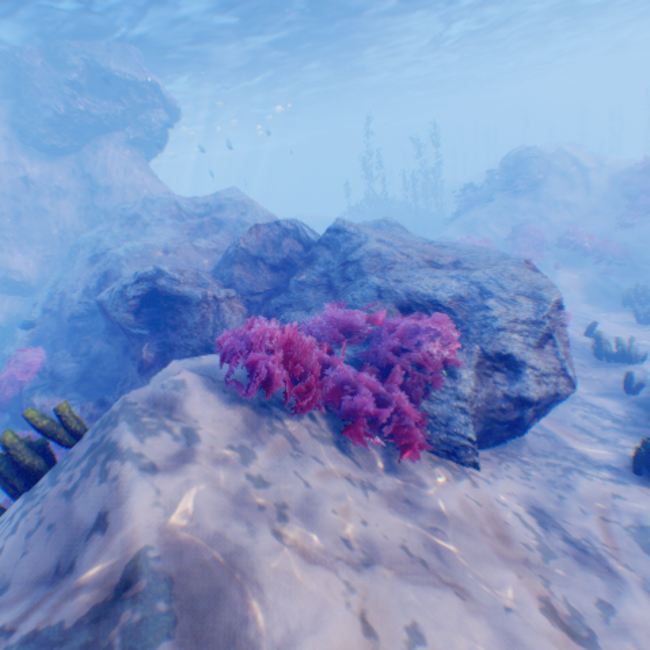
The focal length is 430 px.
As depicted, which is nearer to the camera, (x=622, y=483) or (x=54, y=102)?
(x=622, y=483)

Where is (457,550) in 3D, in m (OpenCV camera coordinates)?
(1.13, 1.94, 3.94)

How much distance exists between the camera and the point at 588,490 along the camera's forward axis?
18.8ft

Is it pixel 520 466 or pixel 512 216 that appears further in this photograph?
pixel 512 216

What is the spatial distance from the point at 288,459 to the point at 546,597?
7.84ft

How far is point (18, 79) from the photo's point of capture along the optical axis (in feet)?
58.2

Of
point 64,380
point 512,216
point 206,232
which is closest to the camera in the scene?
point 64,380

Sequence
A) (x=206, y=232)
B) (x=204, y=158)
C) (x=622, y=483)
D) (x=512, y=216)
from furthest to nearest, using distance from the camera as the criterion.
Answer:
(x=204, y=158) → (x=512, y=216) → (x=206, y=232) → (x=622, y=483)

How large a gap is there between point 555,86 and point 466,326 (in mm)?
81321

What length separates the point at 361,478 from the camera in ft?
14.2

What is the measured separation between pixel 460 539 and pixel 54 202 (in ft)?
67.6

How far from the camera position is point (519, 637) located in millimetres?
3260

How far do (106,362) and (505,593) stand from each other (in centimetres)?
956

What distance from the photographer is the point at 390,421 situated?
16.6ft

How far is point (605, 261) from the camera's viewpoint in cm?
1769

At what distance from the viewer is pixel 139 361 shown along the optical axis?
328 inches

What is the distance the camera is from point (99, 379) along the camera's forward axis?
1024cm

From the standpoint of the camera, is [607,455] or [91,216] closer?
[607,455]

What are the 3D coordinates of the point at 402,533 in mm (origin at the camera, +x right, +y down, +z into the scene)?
(631, 1745, 3767)

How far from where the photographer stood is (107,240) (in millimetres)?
14579

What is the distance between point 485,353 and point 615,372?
18.3 feet

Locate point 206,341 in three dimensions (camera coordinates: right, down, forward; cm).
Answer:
(-220, 29, 786)

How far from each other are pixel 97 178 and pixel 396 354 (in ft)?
61.2
